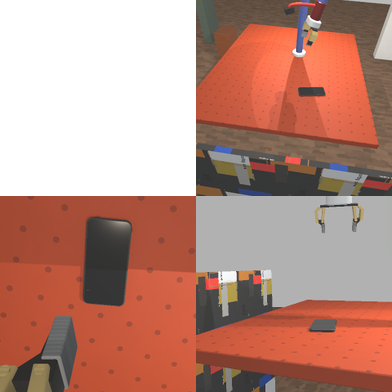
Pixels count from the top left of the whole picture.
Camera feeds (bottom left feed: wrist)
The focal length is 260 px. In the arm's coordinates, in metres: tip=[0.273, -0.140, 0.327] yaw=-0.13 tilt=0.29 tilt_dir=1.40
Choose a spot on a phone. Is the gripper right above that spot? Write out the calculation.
Phone: at (106, 261)
Where the gripper would land: (137, 235)
Error right in the picture ≈ -0.049 m
Error up in the picture ≈ -0.038 m
Picture right, in the arm's axes = (cos(yaw), sin(yaw)) = (cos(-0.13), sin(-0.13)) = (0.992, -0.130)
Picture up, in the arm's axes = (-sin(yaw), cos(yaw)) = (0.130, 0.992)
Move = error right × picture right + error up × picture up = -0.049 × (0.992, -0.130) + (-0.038) × (0.130, 0.992) = (-0.054, -0.031) m
Goal = tip + move = (0.273, -0.140) + (-0.054, -0.031) = (0.219, -0.171) m
Length of the move = √((-0.054)² + (-0.031)²) = 0.062 m
Lined up (within 0.02 m)? 0.062 ≥ 0.02, so no
